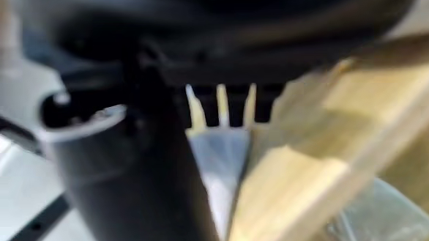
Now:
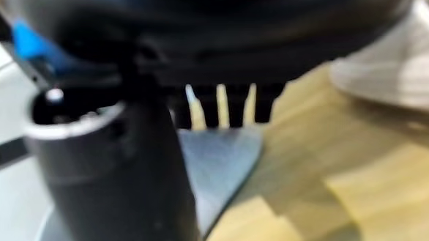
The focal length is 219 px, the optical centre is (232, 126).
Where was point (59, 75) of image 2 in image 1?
on the gripper
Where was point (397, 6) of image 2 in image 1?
on the gripper
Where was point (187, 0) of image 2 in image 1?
on the gripper
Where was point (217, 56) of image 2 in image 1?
on the gripper
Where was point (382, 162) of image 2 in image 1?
[329, 87]
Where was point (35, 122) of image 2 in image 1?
on the gripper
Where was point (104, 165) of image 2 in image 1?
on the gripper
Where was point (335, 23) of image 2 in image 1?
on the gripper
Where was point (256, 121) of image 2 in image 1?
on the gripper
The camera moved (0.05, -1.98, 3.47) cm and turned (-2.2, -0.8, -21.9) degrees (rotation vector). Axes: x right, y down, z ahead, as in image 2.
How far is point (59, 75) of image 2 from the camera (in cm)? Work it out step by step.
In image 1: it moves with the camera, so can't triangulate
Estimated depth: about 5.3 cm
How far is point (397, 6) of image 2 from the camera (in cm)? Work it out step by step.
In image 1: it moves with the camera, so can't triangulate
Estimated depth: about 4.7 cm
